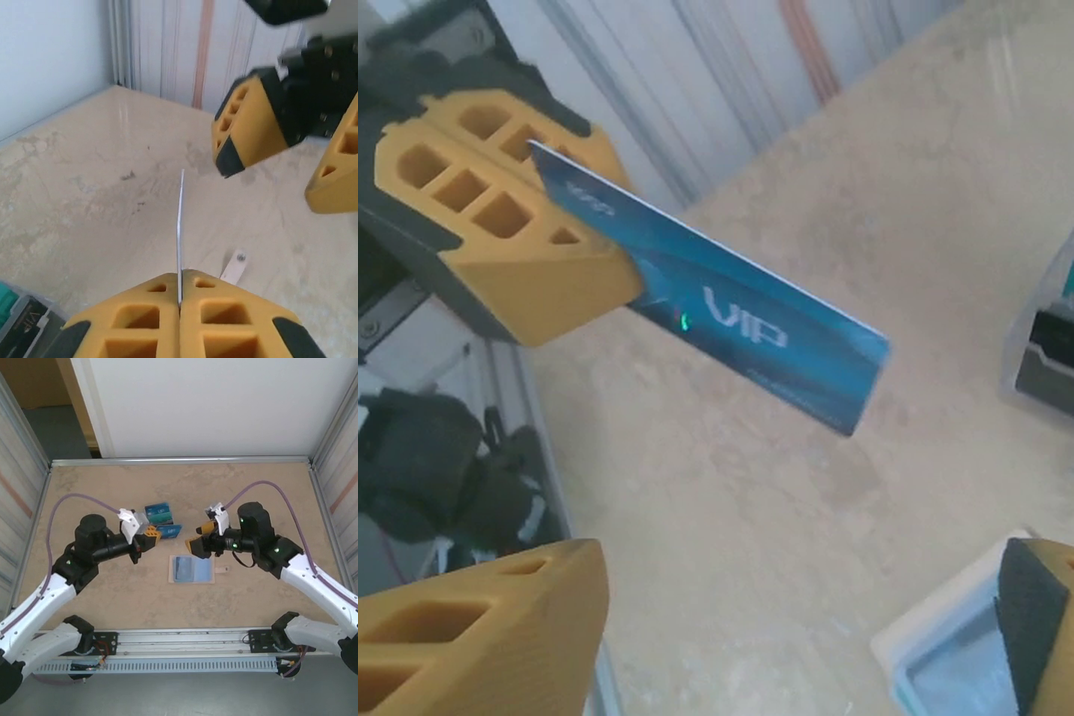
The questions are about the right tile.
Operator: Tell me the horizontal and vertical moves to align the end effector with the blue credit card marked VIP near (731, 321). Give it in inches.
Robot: left: 0.7 inches / up: 0.7 inches
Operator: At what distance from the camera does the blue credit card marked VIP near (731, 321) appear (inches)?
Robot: roughly 5.3 inches
